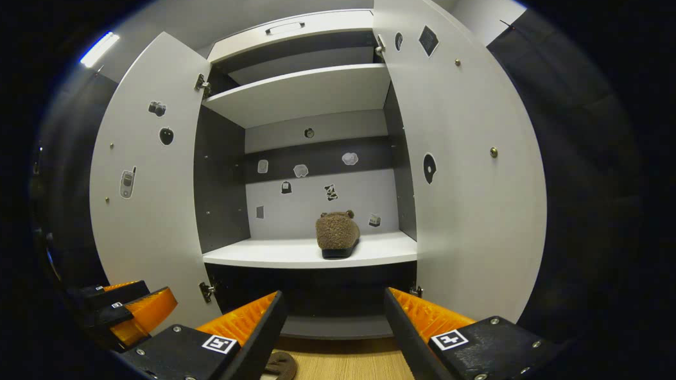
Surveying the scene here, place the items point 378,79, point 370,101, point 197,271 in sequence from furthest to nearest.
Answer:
point 370,101, point 378,79, point 197,271

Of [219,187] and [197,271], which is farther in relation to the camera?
[219,187]

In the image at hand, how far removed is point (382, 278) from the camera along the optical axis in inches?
22.12

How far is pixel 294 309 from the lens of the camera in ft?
1.417

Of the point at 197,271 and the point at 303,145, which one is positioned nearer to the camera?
the point at 197,271

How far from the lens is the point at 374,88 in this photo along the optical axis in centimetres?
47.8

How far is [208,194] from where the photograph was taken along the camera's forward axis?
1.479 ft

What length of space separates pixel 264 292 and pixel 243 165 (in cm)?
48.2

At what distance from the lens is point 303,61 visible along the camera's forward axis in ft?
1.645

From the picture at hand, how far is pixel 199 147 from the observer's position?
1.358ft

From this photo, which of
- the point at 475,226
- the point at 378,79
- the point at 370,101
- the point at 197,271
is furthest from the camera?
the point at 370,101

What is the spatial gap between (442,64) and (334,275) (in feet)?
2.040

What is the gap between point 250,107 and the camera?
1.655ft

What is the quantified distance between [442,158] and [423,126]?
0.072 metres

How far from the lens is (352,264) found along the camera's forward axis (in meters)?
0.340

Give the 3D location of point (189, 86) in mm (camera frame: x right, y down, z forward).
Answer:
(-353, -287, 335)

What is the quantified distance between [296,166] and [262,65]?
398 millimetres

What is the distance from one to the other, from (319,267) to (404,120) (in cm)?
33.3

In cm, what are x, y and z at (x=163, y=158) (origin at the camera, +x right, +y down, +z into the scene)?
(-33.7, -7.4, 28.5)

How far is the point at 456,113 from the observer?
0.501 feet

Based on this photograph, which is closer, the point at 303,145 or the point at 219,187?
the point at 219,187

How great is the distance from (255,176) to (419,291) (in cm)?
62.2

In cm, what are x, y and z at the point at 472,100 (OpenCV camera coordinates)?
(10.6, -8.1, 12.1)
